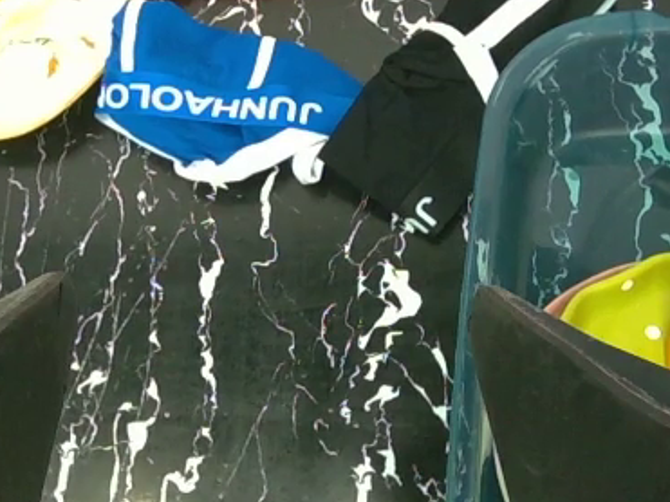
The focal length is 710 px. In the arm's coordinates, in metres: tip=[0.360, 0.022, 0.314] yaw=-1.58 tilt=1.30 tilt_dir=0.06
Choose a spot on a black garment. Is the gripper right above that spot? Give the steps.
Black garment: pixel (403, 145)
Going straight down, the gripper lands at: (380, 446)
Gap right in the image ≈ 0.028 m
Gap up in the image ≈ 0.181 m
Image right, in the arm's axes = (cos(yaw), sin(yaw)) = (cos(-1.58), sin(-1.58)) = (-0.009, -1.000)
Image up, in the arm's axes = (-sin(yaw), cos(yaw)) = (1.000, -0.009)
Move = gap right × image right + gap up × image up = 0.028 × (-0.009, -1.000) + 0.181 × (1.000, -0.009) = (0.181, -0.030) m
Goal = tip + move = (0.360, 0.022) + (0.181, -0.030) = (0.541, -0.008) m
Length of the move = √(0.181² + (-0.030)²) = 0.183 m
Lined up (within 0.02 m)? 0.183 ≥ 0.02, so no
